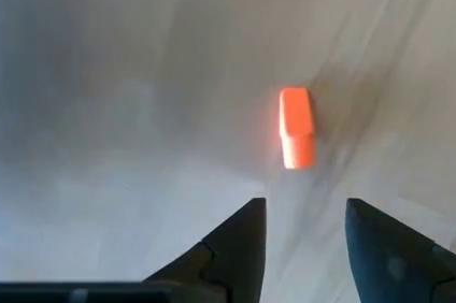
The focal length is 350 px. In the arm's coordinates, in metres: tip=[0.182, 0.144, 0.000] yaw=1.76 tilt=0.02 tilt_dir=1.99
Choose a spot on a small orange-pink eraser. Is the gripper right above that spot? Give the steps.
Small orange-pink eraser: at (297, 127)
Where the gripper would land: (308, 197)
Error right in the picture ≈ -0.004 m
Error up in the picture ≈ 0.027 m
Picture right, in the arm's axes = (cos(yaw), sin(yaw)) = (cos(1.76), sin(1.76)) = (-0.188, 0.982)
Picture up, in the arm's axes = (-sin(yaw), cos(yaw)) = (-0.982, -0.188)
Move = error right * picture right + error up * picture up = -0.004 * (-0.188, 0.982) + 0.027 * (-0.982, -0.188) = (-0.026, -0.009) m
Goal = tip + move = (0.182, 0.144) + (-0.026, -0.009) = (0.156, 0.135) m
Length of the move = sqrt((-0.026)^2 + (-0.009)^2) = 0.028 m
Lined up (within 0.02 m)? 0.028 >= 0.02, so no
